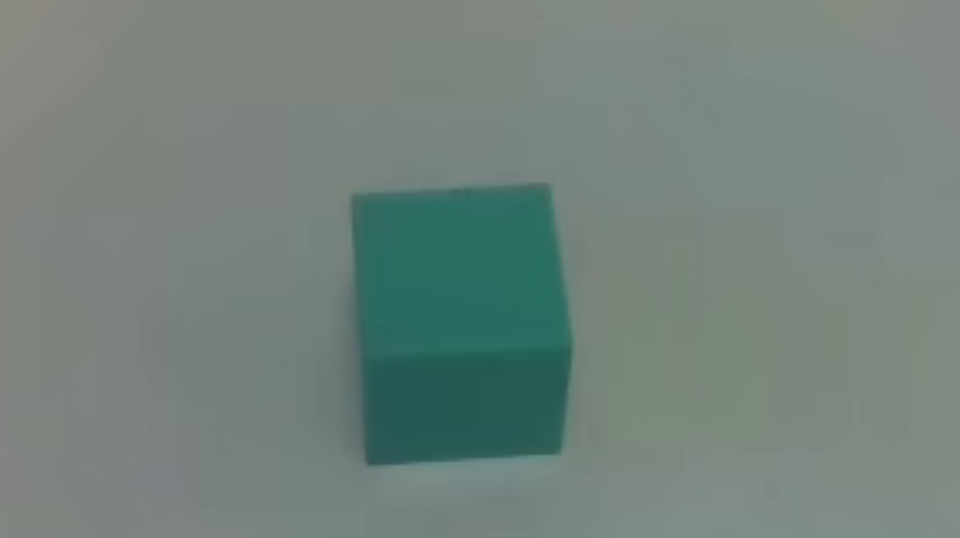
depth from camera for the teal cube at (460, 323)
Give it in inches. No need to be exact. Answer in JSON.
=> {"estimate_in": 15}
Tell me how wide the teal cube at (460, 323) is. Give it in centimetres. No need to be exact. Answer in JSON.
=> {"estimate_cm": 4}
